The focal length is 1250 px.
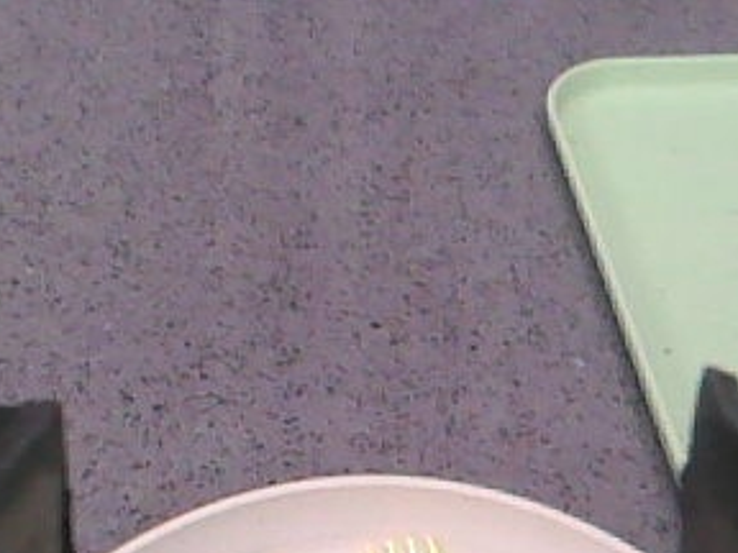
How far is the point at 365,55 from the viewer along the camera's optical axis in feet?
1.680

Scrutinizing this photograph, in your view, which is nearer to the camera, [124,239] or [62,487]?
[62,487]

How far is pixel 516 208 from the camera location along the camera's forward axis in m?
0.440

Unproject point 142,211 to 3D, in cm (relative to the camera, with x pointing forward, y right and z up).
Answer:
(43.3, -7.8, 2.3)

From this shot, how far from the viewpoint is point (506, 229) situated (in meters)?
0.431

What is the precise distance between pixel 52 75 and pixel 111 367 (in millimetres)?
163

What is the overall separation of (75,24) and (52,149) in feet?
0.287

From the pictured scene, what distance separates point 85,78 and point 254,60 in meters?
0.067

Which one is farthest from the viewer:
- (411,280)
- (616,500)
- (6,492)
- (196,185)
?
(196,185)

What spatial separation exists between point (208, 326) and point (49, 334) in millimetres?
48

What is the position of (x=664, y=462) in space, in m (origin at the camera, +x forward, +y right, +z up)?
(0.360, 0.083, -0.052)

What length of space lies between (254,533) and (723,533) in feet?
0.727

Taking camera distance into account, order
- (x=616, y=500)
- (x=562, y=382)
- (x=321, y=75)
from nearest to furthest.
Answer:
(x=616, y=500) → (x=562, y=382) → (x=321, y=75)

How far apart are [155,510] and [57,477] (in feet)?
0.792

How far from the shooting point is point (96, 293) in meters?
0.402

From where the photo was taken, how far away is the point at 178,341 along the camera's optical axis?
15.27 inches

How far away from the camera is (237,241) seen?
0.422 meters

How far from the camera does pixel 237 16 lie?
0.531 metres

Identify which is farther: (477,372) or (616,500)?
(477,372)

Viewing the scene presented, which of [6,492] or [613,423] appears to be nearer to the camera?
[6,492]

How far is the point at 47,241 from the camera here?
0.419 m

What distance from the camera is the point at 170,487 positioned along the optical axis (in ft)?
1.146

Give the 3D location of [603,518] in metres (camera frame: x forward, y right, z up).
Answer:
(0.346, 0.063, -0.065)
